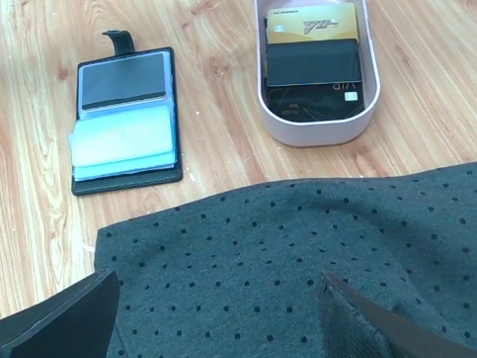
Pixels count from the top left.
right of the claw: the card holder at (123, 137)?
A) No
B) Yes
A
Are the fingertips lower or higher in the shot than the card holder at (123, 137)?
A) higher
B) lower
B
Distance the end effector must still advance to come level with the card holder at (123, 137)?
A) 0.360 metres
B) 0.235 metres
B
